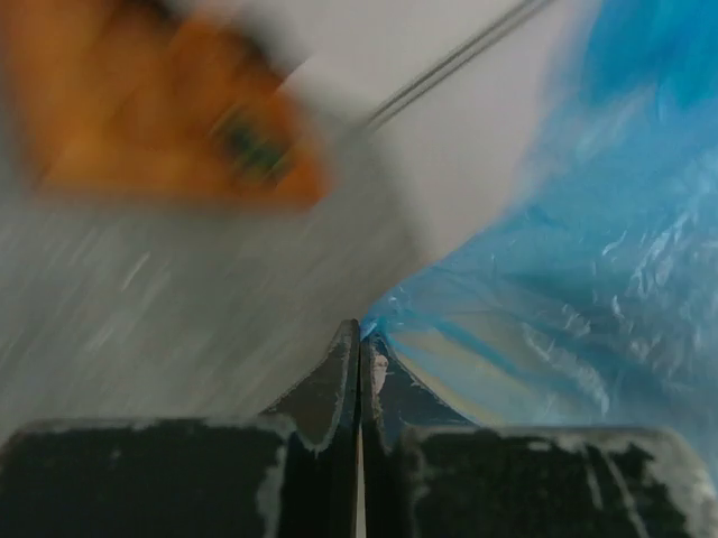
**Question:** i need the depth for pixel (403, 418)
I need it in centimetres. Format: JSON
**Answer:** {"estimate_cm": 7.7}

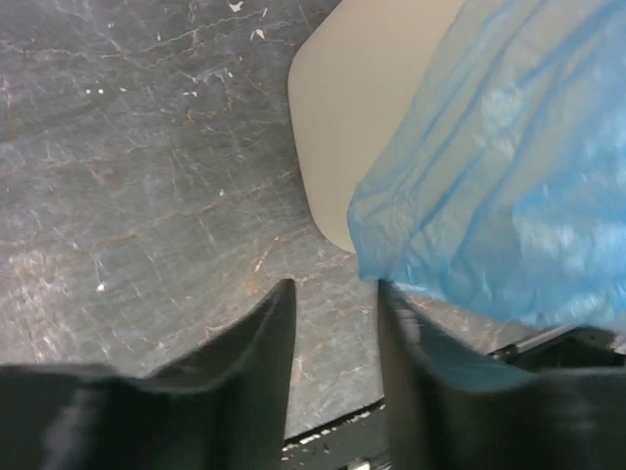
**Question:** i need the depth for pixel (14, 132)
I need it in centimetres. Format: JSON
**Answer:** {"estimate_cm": 27.3}

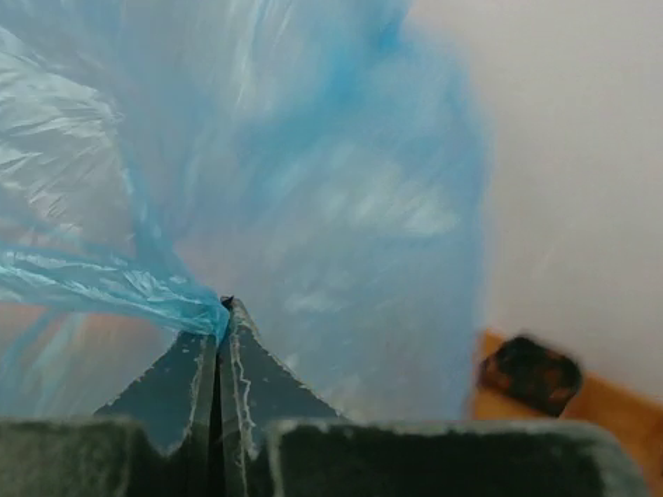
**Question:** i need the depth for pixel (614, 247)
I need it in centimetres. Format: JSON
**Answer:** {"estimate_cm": 64.7}

